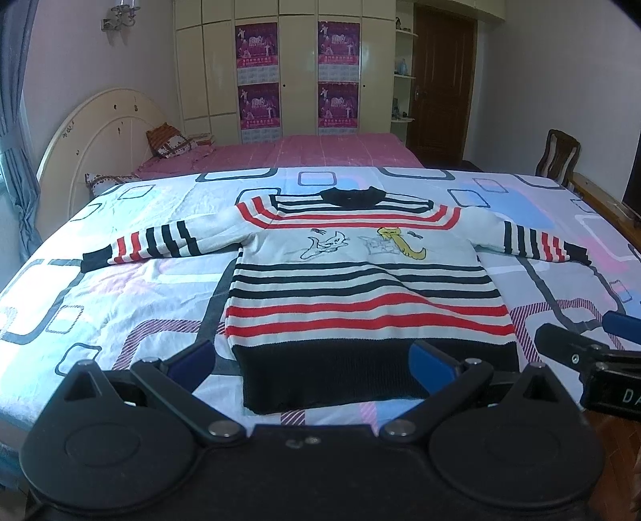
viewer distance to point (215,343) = 358 mm
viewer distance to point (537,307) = 390 mm
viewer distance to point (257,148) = 2038 mm
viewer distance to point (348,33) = 2042 mm
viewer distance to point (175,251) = 509 mm
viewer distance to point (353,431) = 59 mm
